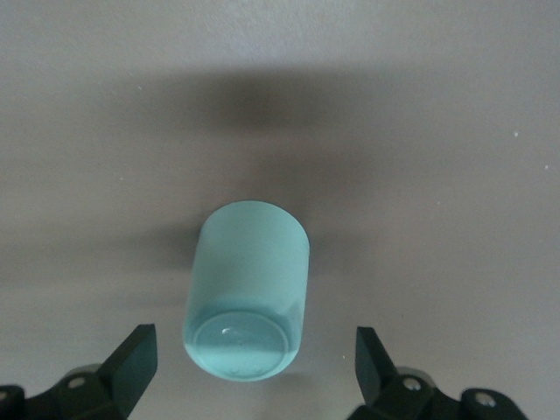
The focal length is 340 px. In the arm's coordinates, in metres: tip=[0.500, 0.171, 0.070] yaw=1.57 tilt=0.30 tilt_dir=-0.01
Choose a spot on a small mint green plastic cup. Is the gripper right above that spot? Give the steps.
Small mint green plastic cup: pixel (246, 302)
Where the gripper would land: (259, 334)
Gap right in the picture: about -0.004 m
Gap up in the picture: about 0.025 m
Picture right, in the arm's axes = (cos(yaw), sin(yaw)) = (cos(1.57), sin(1.57)) = (0.001, 1.000)
Picture up, in the arm's axes = (-sin(yaw), cos(yaw)) = (-1.000, 0.001)
Move = gap right * picture right + gap up * picture up = -0.004 * (0.001, 1.000) + 0.025 * (-1.000, 0.001) = (-0.025, -0.004) m
Target = tip + move = (0.500, 0.171) + (-0.025, -0.004) = (0.475, 0.167) m
Distance to move = sqrt((-0.025)^2 + (-0.004)^2) = 0.025 m
Lined up (within 0.02 m)? 0.025 >= 0.02, so no
